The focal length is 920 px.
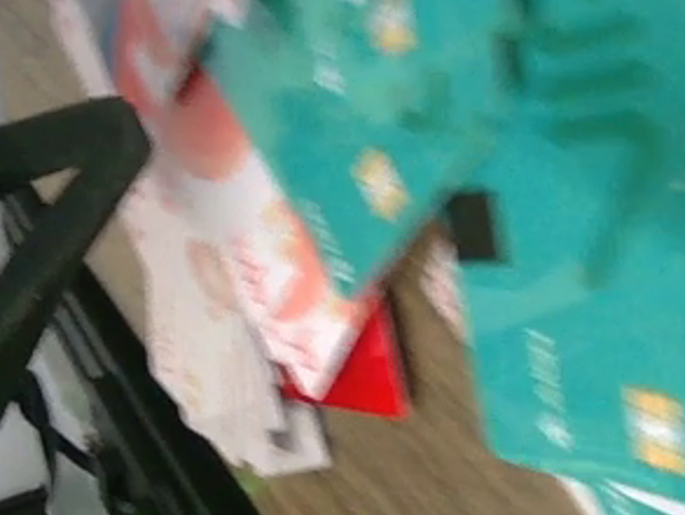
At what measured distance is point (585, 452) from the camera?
0.446 ft

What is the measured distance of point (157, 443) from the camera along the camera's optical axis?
1.218ft

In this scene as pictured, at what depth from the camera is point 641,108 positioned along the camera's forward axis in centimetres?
11.1

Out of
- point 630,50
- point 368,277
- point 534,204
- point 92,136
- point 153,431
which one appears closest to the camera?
point 630,50

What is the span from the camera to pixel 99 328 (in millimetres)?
427

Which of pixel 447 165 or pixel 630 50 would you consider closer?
pixel 630 50

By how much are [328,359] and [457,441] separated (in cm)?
3.3

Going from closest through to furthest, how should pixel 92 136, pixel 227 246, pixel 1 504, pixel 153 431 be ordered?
1. pixel 92 136
2. pixel 227 246
3. pixel 153 431
4. pixel 1 504

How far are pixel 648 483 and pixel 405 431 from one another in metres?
0.072

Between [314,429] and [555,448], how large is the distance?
9.5 centimetres

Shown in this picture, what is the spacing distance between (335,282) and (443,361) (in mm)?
27

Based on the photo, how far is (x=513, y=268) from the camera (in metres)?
0.141

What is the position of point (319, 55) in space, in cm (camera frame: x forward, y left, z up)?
(16.6, 0.4, 3.6)

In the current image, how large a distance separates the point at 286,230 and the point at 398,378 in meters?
0.039

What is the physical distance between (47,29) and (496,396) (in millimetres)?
281

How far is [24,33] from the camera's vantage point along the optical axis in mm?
403

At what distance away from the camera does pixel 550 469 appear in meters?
0.145

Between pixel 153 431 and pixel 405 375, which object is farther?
pixel 153 431

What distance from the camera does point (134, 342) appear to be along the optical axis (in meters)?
0.410

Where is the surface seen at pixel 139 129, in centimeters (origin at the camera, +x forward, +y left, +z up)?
(19.4, 4.2, 2.6)

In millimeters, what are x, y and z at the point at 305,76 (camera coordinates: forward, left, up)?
(173, 7, 34)

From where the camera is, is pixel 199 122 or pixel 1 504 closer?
pixel 199 122

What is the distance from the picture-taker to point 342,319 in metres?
0.183
